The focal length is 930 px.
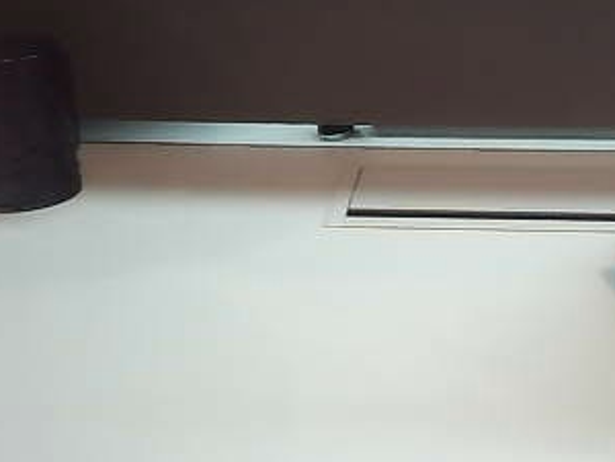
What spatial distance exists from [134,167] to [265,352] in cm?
29.3

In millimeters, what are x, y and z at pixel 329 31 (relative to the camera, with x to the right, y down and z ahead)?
(16, -142, 683)

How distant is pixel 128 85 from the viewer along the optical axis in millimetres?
732

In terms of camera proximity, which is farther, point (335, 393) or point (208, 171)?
point (208, 171)

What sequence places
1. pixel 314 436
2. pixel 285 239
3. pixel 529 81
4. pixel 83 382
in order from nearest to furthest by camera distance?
pixel 314 436 < pixel 83 382 < pixel 285 239 < pixel 529 81

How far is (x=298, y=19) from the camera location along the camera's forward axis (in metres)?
0.683

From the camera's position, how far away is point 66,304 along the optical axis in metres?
0.512

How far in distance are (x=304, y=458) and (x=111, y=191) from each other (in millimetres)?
338

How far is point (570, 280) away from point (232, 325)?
0.186 m

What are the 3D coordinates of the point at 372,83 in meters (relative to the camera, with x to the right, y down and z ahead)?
(0.048, -0.109, 0.696)

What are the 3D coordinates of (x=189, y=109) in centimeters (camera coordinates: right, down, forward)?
(-8.8, -9.1, 73.4)

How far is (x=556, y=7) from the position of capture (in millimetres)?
644

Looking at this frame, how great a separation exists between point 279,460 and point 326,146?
39.0 cm

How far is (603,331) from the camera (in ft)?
1.478

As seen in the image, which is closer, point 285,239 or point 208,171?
point 285,239

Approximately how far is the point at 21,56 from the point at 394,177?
249mm

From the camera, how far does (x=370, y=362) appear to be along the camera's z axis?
439 millimetres

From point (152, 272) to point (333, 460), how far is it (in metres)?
0.209

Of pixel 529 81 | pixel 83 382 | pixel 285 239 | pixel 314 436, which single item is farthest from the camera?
pixel 529 81

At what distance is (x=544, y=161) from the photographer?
67.9 cm

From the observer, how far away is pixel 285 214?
0.613m

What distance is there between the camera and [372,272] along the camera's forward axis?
0.528m

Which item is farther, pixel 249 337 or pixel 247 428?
pixel 249 337
